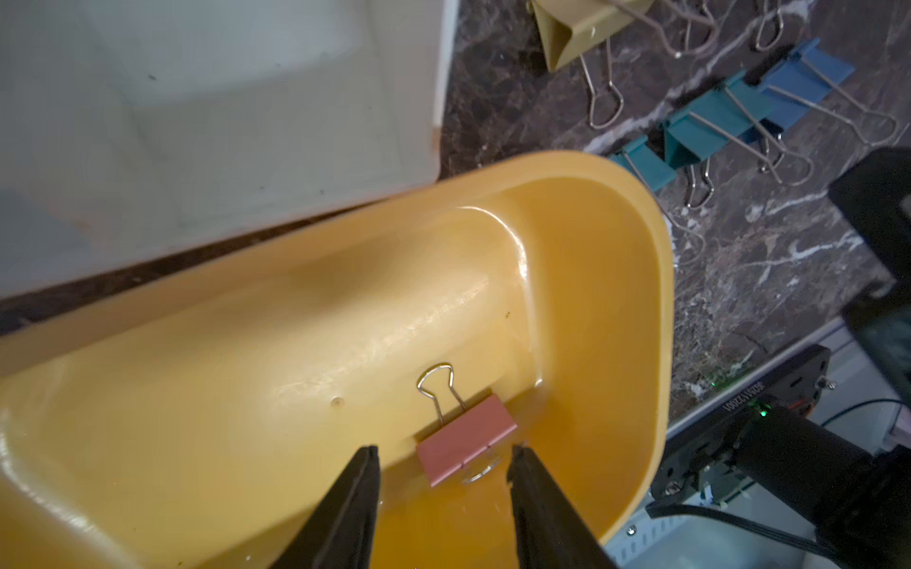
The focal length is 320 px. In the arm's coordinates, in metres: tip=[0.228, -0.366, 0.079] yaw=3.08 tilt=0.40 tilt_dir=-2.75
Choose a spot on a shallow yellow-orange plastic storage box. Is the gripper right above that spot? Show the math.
Shallow yellow-orange plastic storage box: at (194, 401)
Going straight down, the gripper lands at: (399, 363)
Offset right in the image ≈ -0.080 m
Offset up in the image ≈ 0.000 m
Image right, in the arm's axes = (cos(yaw), sin(yaw)) = (cos(3.08), sin(3.08)) = (-0.998, 0.062)
Image up, in the arm's axes = (-sin(yaw), cos(yaw)) = (-0.062, -0.998)
Move = offset right × image right + offset up × image up = -0.080 × (-0.998, 0.062) + 0.000 × (-0.062, -0.998) = (0.080, -0.005) m
Goal = tip + move = (0.228, -0.366) + (0.080, -0.005) = (0.308, -0.371) m
Distance to move = √(0.080² + (-0.005)²) = 0.080 m
Lined up (within 0.02 m)? 0.080 ≥ 0.02, so no
